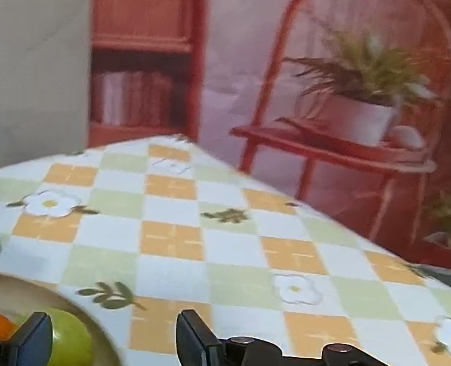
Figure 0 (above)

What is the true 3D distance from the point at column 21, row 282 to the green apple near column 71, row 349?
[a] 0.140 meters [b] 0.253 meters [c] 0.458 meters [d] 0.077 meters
d
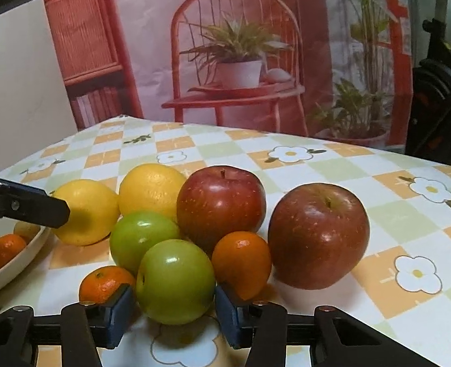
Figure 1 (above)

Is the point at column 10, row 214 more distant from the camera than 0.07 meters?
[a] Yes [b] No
a
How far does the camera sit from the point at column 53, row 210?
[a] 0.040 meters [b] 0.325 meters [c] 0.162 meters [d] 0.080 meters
c
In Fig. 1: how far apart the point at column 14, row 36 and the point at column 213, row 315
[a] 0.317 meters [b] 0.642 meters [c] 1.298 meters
c
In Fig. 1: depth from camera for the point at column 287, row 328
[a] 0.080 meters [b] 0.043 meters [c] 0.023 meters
a
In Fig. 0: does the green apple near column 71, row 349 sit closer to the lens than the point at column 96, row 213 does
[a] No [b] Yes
b
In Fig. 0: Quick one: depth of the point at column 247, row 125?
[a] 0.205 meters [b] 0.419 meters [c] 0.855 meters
c
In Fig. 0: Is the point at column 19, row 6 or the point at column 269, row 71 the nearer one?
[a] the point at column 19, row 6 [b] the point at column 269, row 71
b
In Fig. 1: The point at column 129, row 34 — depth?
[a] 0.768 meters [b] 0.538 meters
a
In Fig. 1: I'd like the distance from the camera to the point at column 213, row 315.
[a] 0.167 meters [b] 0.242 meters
a
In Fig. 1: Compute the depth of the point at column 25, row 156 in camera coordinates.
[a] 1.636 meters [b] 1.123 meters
b
